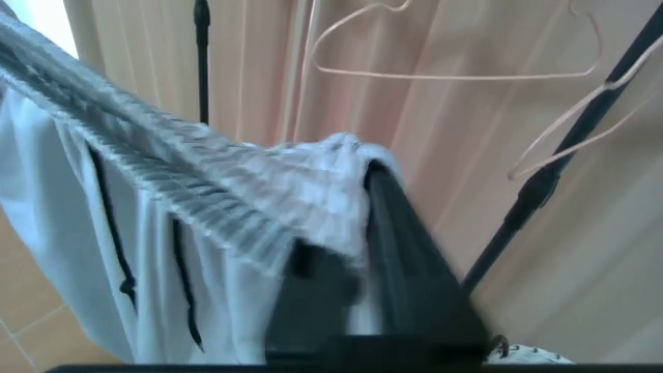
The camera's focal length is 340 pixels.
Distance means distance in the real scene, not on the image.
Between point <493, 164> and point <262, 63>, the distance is 682 mm.
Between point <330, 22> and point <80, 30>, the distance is 1079 mm.
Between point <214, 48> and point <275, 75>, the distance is 219 mm.
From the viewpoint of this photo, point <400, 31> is 744 mm away.
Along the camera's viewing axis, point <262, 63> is 976 mm out.
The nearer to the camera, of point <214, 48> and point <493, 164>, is point <493, 164>.
